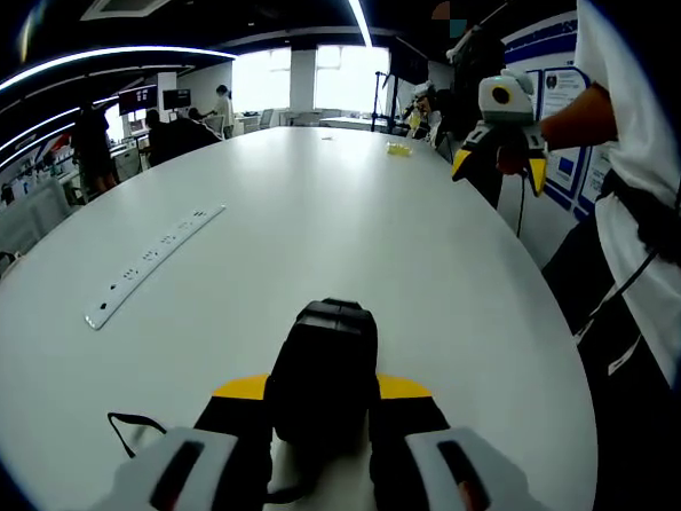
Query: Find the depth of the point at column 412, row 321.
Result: I'd estimate 22.2 cm.
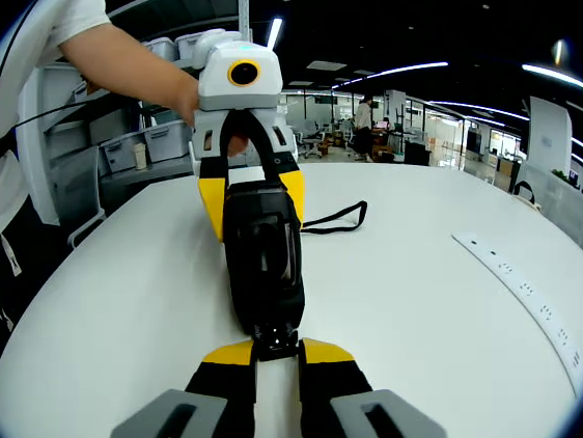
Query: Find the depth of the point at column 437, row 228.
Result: I'd estimate 25.6 cm.
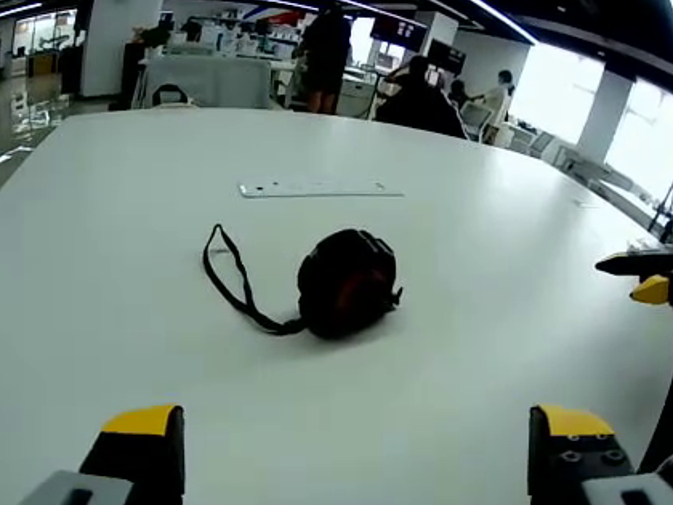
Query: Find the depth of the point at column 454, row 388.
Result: I'd estimate 26.8 cm.
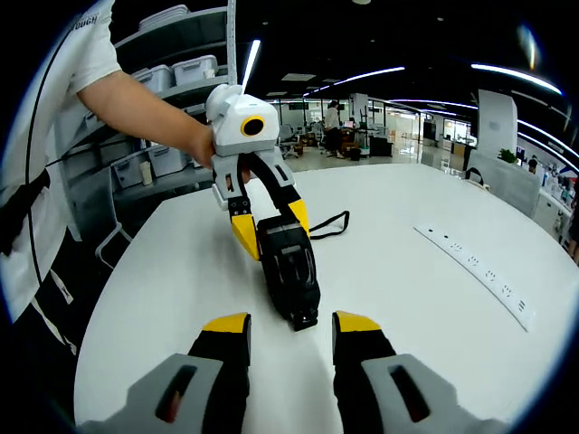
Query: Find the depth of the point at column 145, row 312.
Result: I'd estimate 17.0 cm.
